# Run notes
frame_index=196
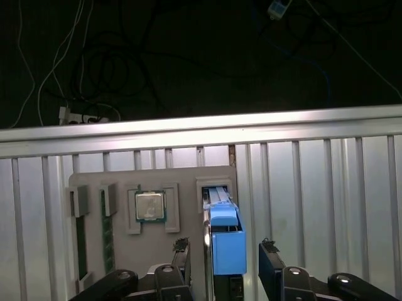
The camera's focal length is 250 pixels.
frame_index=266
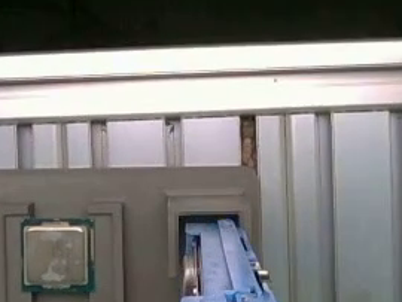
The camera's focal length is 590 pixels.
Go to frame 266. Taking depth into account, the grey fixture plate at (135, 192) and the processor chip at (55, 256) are 2.0 inches apart.
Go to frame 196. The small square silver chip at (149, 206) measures 1.3 inches across.
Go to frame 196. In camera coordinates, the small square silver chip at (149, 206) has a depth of 11.4 inches.
